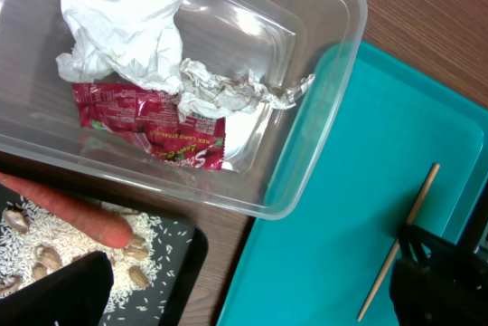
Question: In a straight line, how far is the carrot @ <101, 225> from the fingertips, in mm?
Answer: 222 millimetres

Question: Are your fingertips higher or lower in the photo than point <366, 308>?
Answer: higher

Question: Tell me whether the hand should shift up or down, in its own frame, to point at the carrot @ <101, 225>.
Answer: down

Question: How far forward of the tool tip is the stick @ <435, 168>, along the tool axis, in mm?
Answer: 279 millimetres

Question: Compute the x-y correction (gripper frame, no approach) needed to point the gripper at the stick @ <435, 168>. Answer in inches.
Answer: 9.7 inches right, 4.2 inches down

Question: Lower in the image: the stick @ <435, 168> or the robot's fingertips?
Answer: the robot's fingertips

